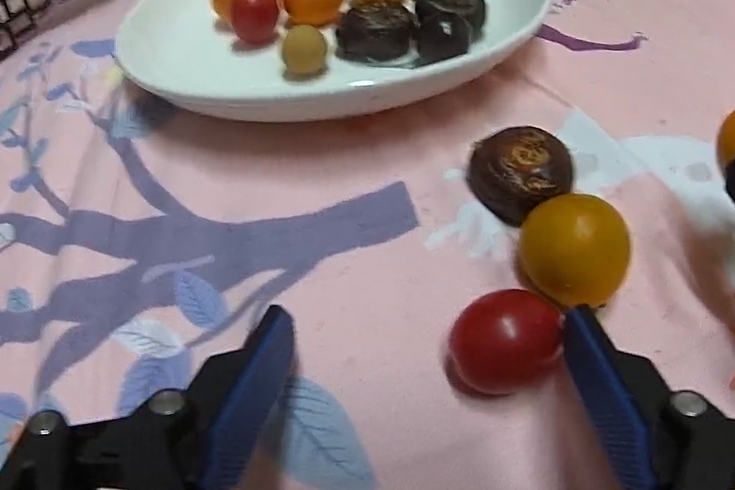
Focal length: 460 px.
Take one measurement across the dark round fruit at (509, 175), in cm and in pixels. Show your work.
True span: about 4.0 cm
Endpoints: (476, 199), (560, 140)
Span in the image = sqrt((560 - 476)^2 + (199 - 140)^2) = 103 px
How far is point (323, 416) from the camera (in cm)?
11.9
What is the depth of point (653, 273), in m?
0.153
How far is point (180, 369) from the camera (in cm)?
12.4
